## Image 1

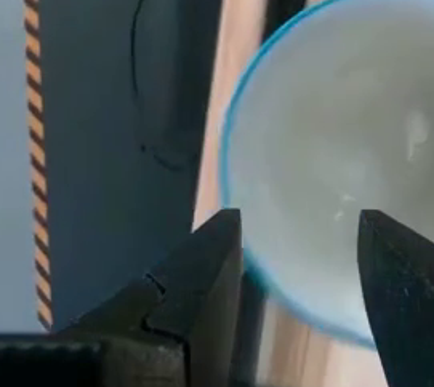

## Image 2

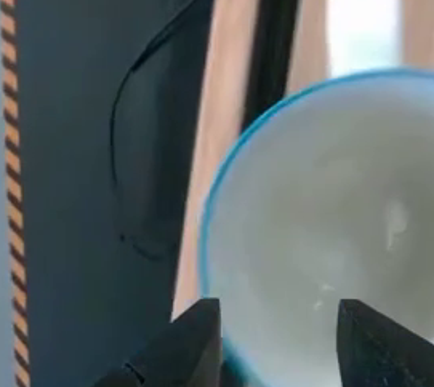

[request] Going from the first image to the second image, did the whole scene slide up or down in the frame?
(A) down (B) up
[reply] (A) down
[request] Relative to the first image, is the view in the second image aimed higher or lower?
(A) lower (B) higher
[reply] (B) higher
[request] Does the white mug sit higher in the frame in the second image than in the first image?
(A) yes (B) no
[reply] (B) no
